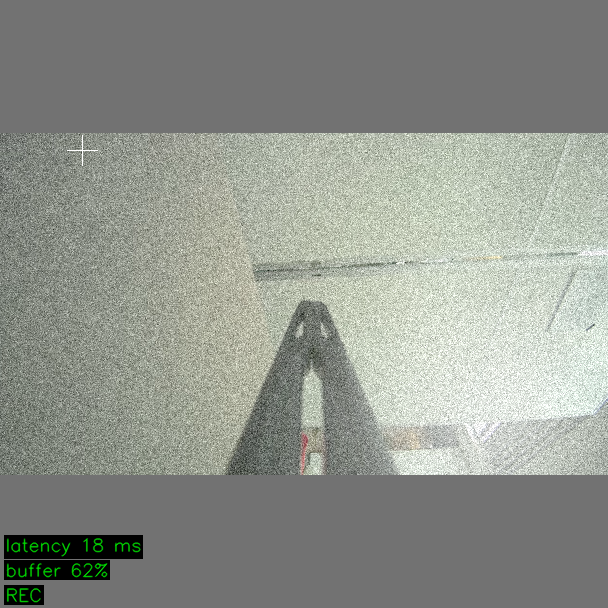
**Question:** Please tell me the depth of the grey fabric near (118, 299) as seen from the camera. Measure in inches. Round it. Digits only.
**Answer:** 7

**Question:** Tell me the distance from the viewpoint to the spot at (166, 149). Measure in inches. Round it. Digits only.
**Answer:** 9

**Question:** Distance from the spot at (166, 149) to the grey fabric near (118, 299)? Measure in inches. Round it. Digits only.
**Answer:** 6

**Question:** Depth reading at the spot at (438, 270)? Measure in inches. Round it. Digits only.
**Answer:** 33

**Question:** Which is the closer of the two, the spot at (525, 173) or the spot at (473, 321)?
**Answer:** spot at (525, 173)

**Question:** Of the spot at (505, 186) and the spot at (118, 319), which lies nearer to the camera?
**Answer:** spot at (118, 319)

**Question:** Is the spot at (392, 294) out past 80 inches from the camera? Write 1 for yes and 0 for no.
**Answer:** 0

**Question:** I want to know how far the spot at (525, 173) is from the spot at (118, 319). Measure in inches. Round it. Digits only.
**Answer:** 40

